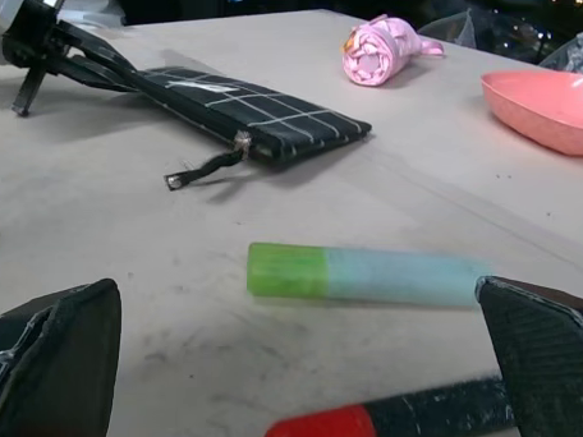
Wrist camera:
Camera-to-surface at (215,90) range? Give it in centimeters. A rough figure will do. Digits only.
38
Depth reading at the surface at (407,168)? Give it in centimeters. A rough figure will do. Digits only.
36
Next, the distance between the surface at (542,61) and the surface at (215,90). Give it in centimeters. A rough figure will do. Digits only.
75
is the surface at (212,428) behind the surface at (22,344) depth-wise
Yes
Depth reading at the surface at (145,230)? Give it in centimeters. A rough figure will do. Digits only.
26
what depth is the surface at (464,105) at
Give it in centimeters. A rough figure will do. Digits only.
49
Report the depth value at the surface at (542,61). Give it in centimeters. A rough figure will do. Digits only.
92
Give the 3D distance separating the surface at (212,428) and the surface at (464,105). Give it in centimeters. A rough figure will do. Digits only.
42
